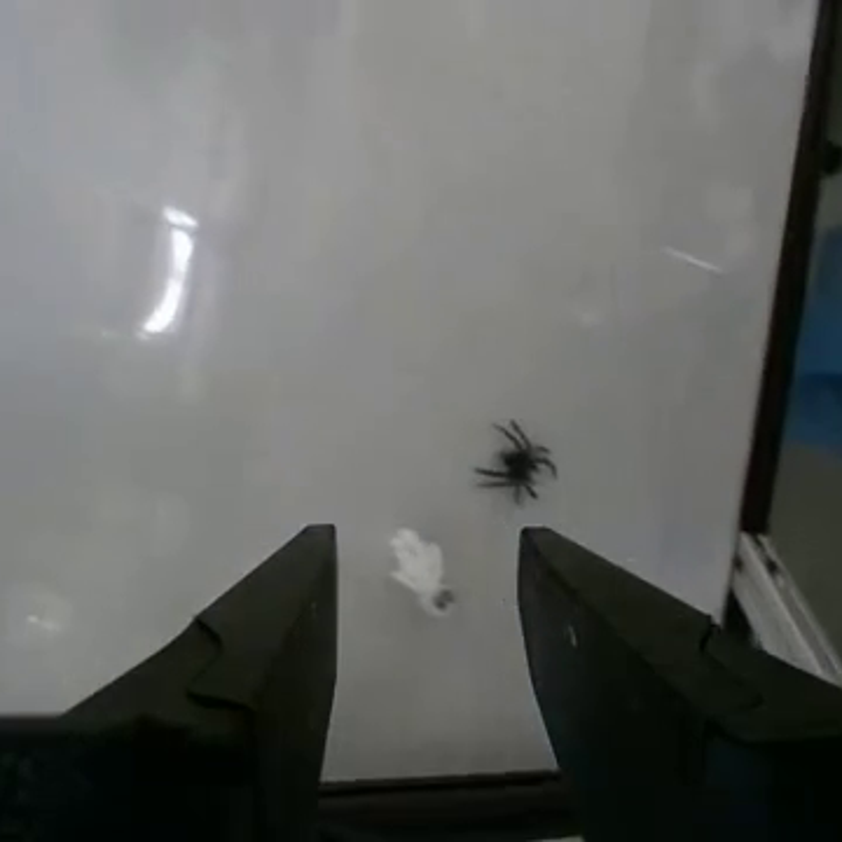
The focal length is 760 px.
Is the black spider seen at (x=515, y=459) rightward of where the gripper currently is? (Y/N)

Y

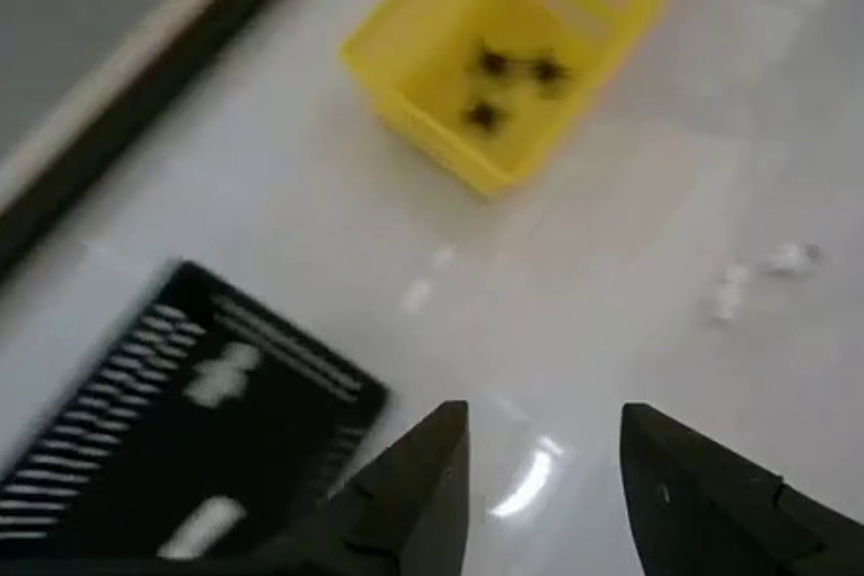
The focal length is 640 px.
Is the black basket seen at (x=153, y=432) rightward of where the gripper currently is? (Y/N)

N

